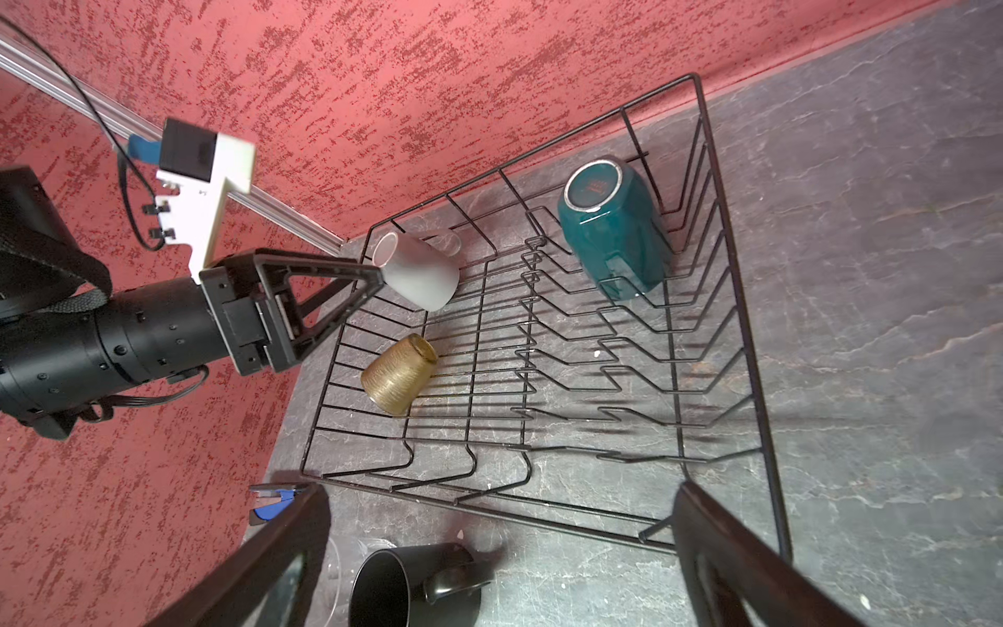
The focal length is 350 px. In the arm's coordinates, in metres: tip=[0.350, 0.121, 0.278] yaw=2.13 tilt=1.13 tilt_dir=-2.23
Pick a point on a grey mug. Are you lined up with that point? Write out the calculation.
Grey mug: pixel (419, 273)
Going straight down, the gripper lands at: (691, 522)
Offset right in the picture: about -0.238 m
Offset up in the picture: about 0.273 m
Picture right, in the arm's axes = (cos(yaw), sin(yaw)) = (cos(2.13), sin(2.13)) = (-0.531, 0.848)
Picture up, in the arm's axes = (-sin(yaw), cos(yaw)) = (-0.848, -0.531)
Move = offset right * picture right + offset up * picture up = -0.238 * (-0.531, 0.848) + 0.273 * (-0.848, -0.531) = (-0.105, -0.347) m
New position = tip + move = (0.350, 0.121) + (-0.105, -0.347) = (0.245, -0.226) m
Length of the move = sqrt((-0.105)^2 + (-0.347)^2) = 0.363 m
Lined up (within 0.02 m)? 0.363 >= 0.02, so no
